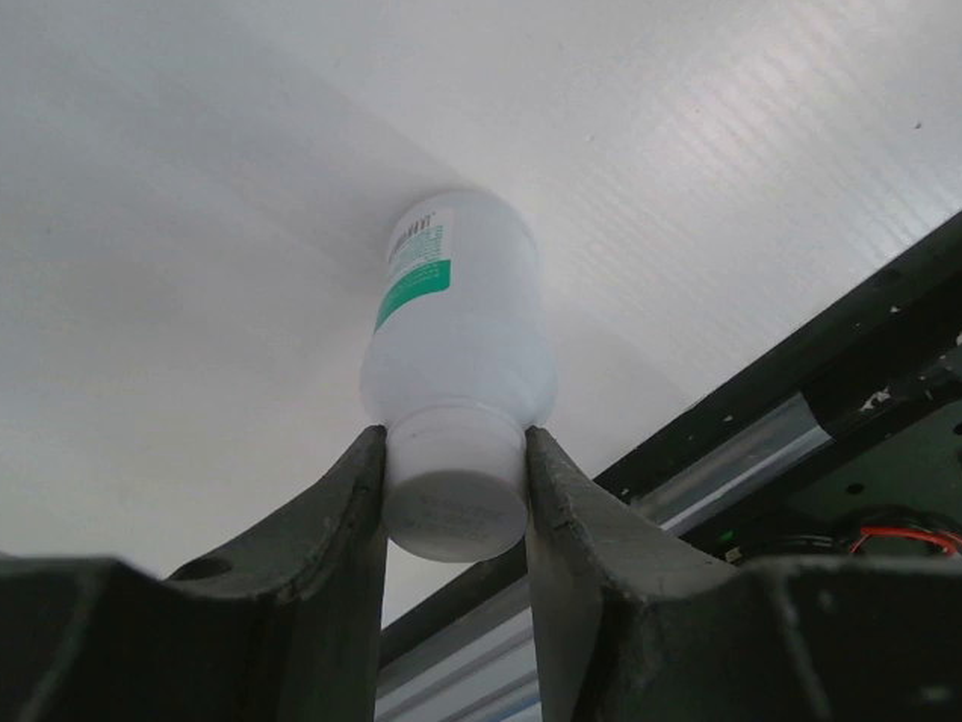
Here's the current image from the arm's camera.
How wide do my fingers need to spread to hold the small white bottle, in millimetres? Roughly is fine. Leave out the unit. 44
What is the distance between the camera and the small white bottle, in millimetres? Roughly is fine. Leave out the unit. 136
